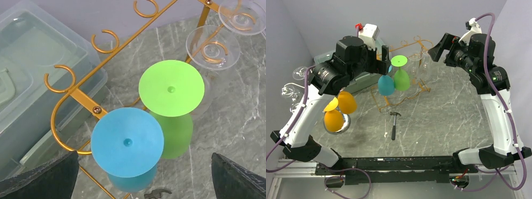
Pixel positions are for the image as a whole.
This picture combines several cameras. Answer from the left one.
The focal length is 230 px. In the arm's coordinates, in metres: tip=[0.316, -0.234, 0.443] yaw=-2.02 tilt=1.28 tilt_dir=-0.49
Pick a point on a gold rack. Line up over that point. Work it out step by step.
Gold rack: at (82, 98)
Spot straight below the gripper: (135, 180)
Error right in the picture ≈ -0.063 m
Error up in the picture ≈ 0.092 m
Picture right, in the arm's axes = (cos(yaw), sin(yaw)) = (cos(-2.02), sin(-2.02)) = (-0.434, -0.901)
Picture up, in the arm's axes = (-sin(yaw), cos(yaw)) = (0.901, -0.434)
Move = error right · picture right + error up · picture up = -0.063 · (-0.434, -0.901) + 0.092 · (0.901, -0.434) = (0.110, 0.017) m
New position = tip + move = (0.316, -0.234) + (0.110, 0.017) = (0.426, -0.217) m
Distance to move = √(0.110² + 0.017²) = 0.111 m
Already lined up (within 0.02 m)? 0.111 ≥ 0.02, so no
